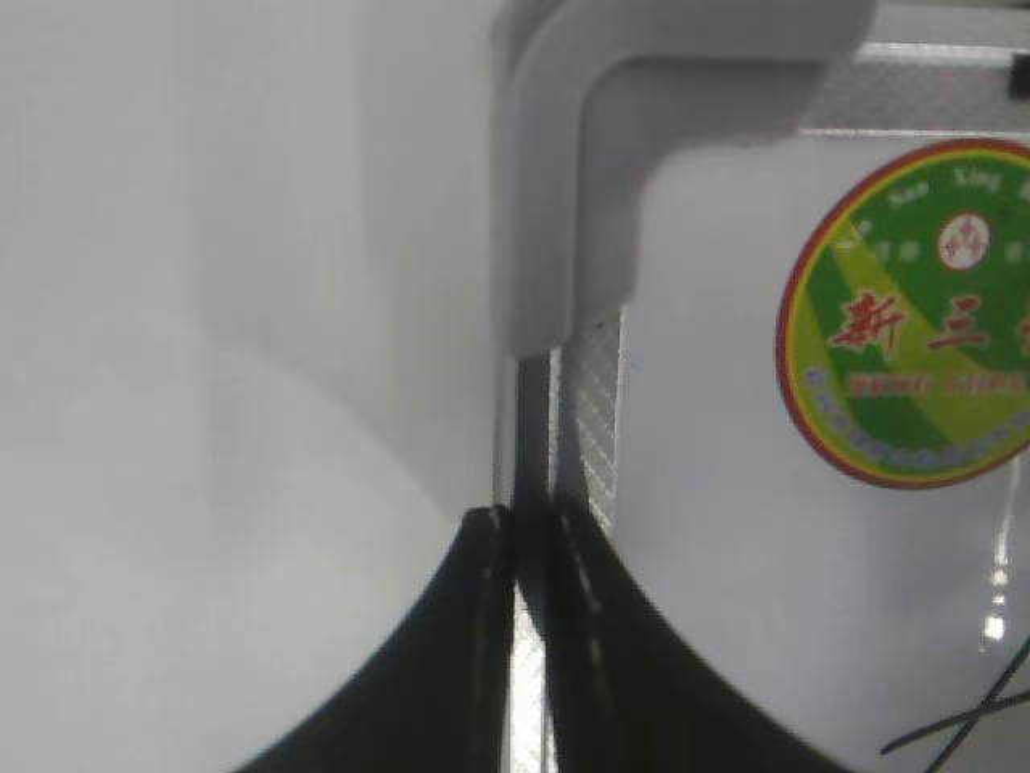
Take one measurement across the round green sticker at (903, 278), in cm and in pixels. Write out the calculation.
Real size ≈ 5.3 cm
Opposite edges: (903, 158), (903, 487)
Size in the image = 487 - 158 = 329 px
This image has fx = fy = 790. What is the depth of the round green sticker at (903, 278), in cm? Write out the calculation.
Depth = focal length · real size / size in the image = 790 · 5.3 / 329 = 12.7 cm
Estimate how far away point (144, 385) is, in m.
0.114
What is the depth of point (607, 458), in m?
0.124
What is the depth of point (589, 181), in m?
0.110
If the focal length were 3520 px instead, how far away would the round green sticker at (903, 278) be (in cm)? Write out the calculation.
Depth = focal length · real size / size in the image = 3520 · 5.3 / 329 = 56.7 cm
